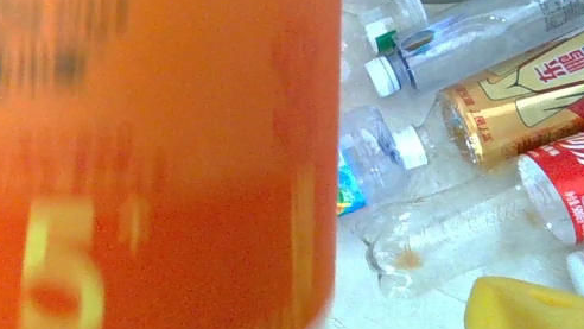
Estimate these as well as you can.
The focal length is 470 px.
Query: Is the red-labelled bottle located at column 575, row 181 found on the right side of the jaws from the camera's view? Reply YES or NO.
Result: YES
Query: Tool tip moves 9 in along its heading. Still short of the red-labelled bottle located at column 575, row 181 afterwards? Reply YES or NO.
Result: NO
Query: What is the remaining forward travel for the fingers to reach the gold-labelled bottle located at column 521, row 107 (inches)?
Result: I'd say 8.2 in.
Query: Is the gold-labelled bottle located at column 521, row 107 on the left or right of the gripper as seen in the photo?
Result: Right, that's it.
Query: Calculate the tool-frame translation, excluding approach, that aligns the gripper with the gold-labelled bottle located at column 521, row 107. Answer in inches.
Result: Move 7.4 in right and 1.9 in down.
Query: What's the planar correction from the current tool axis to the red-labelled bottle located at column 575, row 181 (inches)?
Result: Go 7.9 in right and 2.8 in down.
